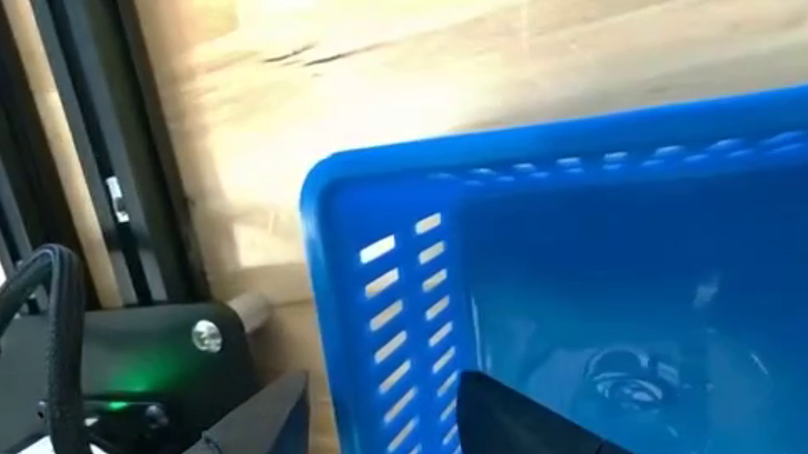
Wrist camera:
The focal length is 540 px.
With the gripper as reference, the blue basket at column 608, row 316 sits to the right.
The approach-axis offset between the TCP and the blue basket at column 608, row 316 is 2.7 centimetres.
